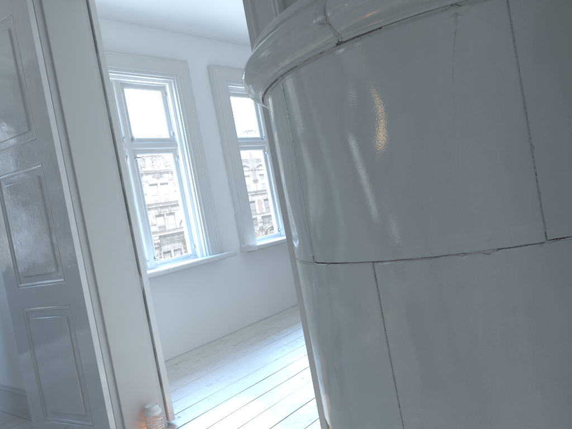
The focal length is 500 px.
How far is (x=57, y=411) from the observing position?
103 inches

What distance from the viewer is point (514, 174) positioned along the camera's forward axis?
62 centimetres

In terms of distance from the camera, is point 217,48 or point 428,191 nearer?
point 428,191

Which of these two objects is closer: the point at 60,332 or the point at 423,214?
the point at 423,214

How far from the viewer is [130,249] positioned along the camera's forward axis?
8.67 feet

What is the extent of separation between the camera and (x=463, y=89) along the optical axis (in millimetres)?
630

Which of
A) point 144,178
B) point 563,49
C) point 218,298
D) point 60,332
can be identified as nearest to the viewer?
point 563,49

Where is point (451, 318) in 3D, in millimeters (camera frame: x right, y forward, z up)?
(221, 664, -127)

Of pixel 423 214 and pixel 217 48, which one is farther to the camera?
pixel 217 48

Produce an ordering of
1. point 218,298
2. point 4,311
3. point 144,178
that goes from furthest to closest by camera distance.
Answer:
point 218,298, point 144,178, point 4,311

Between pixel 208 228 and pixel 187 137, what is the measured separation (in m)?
0.83

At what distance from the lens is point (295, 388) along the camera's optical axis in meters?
2.90

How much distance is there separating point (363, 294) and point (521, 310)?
0.21 m

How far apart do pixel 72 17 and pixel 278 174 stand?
5.54 feet

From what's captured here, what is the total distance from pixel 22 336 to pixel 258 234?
276 cm

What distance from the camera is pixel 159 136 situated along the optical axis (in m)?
4.35

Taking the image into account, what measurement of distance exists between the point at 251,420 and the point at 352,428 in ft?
6.25

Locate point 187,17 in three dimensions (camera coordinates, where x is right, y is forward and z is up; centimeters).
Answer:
(-84, 426, 177)

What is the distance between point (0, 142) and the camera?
2.60 m

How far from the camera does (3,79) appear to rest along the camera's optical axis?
2522mm

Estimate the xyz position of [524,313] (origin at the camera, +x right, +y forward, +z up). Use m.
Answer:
(0.30, 0.63, -0.11)

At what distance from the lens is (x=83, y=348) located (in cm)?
245

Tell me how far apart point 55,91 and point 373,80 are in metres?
2.20
